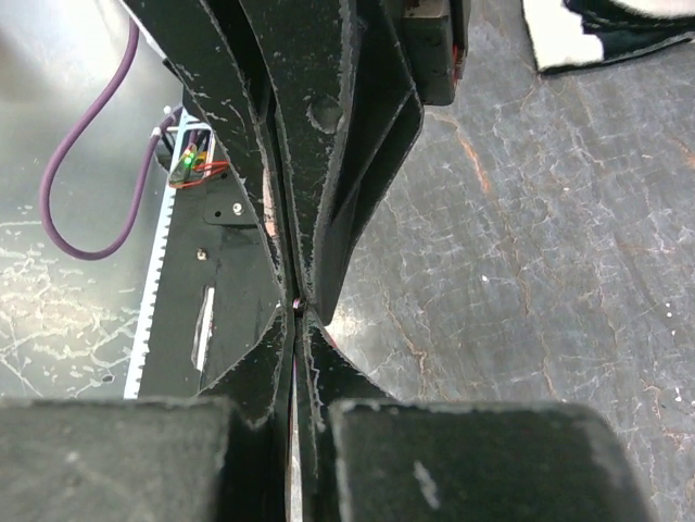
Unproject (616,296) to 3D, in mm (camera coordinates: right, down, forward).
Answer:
(204, 27, 378)

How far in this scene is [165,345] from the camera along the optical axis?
38.8 centimetres

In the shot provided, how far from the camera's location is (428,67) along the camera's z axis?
13.3cm

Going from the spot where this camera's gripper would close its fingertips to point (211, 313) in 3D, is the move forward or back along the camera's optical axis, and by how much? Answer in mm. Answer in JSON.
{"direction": "forward", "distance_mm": 246}

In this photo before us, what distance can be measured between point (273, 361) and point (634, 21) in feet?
1.612

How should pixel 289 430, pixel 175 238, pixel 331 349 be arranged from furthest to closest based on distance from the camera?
pixel 175 238, pixel 331 349, pixel 289 430

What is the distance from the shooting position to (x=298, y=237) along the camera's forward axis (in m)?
0.135

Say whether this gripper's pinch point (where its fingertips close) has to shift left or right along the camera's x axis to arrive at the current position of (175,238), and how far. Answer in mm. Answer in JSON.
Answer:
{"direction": "left", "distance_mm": 143}

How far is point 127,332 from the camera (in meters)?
0.395

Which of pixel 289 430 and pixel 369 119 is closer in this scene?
pixel 289 430

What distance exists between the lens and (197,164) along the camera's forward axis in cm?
44.5

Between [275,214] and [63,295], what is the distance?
1.229 feet

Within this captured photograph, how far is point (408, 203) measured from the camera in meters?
0.419

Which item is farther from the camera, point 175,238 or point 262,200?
point 175,238

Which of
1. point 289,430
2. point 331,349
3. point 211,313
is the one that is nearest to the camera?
point 289,430

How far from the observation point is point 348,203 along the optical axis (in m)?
0.152

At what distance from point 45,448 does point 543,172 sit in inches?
17.36

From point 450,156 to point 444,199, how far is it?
44 mm

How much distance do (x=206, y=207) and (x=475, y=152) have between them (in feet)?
0.813

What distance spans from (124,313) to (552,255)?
1.201ft

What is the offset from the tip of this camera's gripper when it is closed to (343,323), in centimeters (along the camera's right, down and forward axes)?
(1.3, 3.4, 23.8)

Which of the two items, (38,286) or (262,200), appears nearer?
(262,200)

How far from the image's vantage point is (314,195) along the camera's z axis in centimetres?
12.3

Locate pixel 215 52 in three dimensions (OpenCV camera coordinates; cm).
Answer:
(-2.9, -4.5, 9.9)

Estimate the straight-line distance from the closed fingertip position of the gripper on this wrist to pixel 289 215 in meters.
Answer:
0.034

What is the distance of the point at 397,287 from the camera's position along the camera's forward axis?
0.393m

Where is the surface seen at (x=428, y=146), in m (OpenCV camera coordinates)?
(0.072, -0.105, 0.437)
